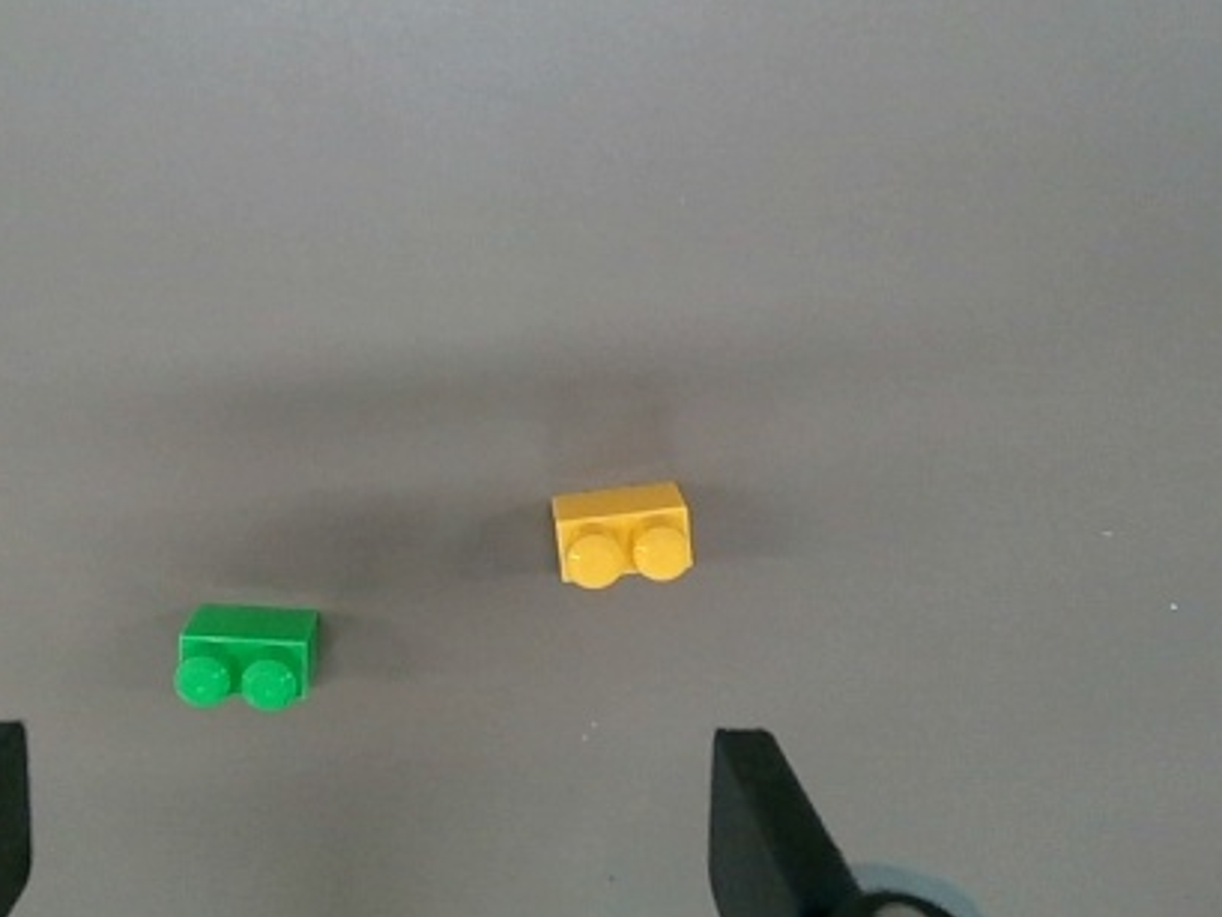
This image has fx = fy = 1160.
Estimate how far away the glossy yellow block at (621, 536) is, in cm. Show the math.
Real span: about 6.1 cm
Edges: (556, 544), (687, 529)
Span in pixels = sqrt((687 - 556)^2 + (544 - 529)^2) = 132 px
Distance from the camera = focal length * real span / span in pixels = 1160 * 6.1 / 132 = 53.6 cm
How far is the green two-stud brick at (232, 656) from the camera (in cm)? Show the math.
Real span: about 6.4 cm
Edges: (182, 654), (316, 661)
Span in pixels = sqrt((316 - 182)^2 + (661 - 654)^2) = 134 px
Distance from the camera = focal length * real span / span in pixels = 1160 * 6.4 / 134 = 55.4 cm
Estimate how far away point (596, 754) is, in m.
0.61
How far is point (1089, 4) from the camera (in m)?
0.53
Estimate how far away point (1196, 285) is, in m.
0.56
